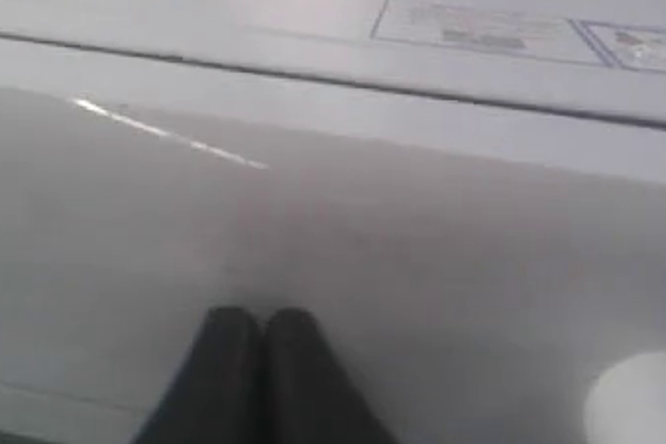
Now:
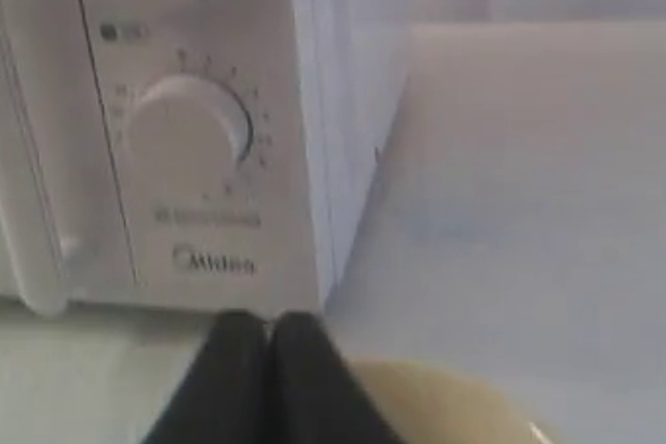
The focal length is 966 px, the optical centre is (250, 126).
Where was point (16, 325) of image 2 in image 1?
out of view
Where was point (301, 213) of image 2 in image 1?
out of view
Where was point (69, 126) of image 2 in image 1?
out of view
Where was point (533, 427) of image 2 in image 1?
out of view
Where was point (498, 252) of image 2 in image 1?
out of view
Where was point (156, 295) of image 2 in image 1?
out of view
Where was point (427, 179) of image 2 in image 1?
out of view
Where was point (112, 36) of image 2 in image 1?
out of view
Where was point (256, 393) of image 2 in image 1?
on the gripper
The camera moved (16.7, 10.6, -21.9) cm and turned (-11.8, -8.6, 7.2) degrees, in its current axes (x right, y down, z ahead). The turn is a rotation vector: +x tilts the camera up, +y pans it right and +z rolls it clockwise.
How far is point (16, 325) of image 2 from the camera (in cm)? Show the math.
Same point in image 1: out of view, so can't triangulate
Estimated depth ≈ 46.5 cm
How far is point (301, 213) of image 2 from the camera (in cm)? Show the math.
Same point in image 1: out of view, so can't triangulate
Estimated depth ≈ 38.6 cm
